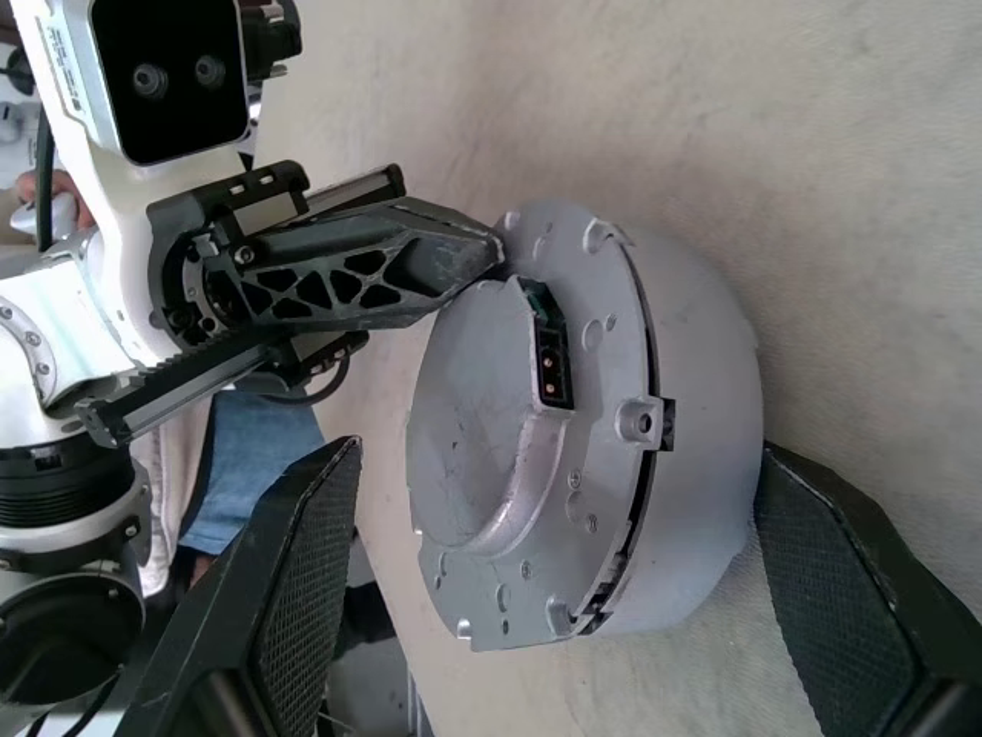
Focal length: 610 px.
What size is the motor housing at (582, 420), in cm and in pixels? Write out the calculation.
Actual size ≈ 7.1 cm
Edge pixels: (560, 201), (604, 635)
Apparent size = sqrt((604 - 560)^2 + (635 - 201)^2) = 436 px
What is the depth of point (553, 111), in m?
0.169
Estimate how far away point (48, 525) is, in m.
0.229
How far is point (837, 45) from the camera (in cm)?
10.1
